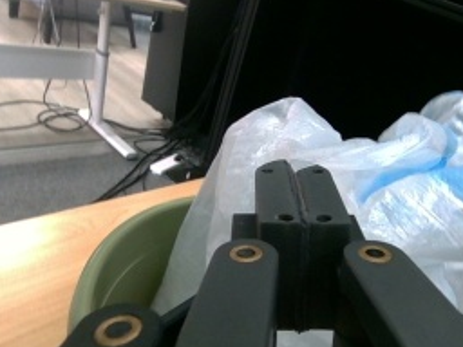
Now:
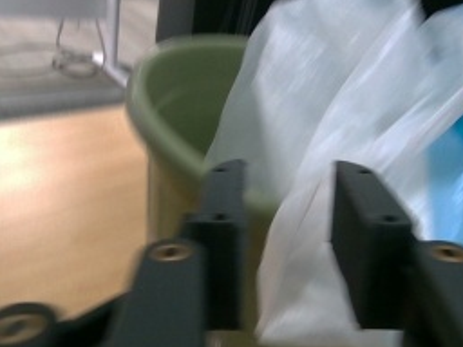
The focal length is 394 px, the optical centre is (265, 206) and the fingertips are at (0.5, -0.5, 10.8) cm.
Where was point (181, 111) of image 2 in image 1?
[138, 271]
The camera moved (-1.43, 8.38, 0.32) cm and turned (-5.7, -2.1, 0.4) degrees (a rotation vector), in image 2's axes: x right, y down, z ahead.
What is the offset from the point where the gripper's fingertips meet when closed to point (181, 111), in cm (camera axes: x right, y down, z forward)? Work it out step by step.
Same point in image 1: (138, 271)
Lens distortion: small
With the camera's turn undone = (138, 271) rotated by (5.7, 2.1, -0.4) degrees = (155, 232)
Shift in y = 232 − 111 = 121 px
Pixels from centre = 232 − 206 = 26 px
Depth = (focal length × move down − pixels from centre × move ahead) / shift = (394 × 8.38 − 26 × 0.32) / 121 = (3301.72 − 8.32) / 121 = 3293.4 / 121 = 27.2 cm
Right of the camera = (x − centre x) × depth / focal length = (181 − 265) × 27.2 / 394 = -5.8 cm
Down from the camera = (y − centre y) × depth / focal length = (111 − 206) × 27.2 / 394 = -6.6 cm
From the fingertips = (right, down, depth) − fingertips = (-5.8, -6.6, 27.2) − (0.5, -0.5, 10.8) = (-6.3, -6.1, 16.4) cm
Between the fingers? no
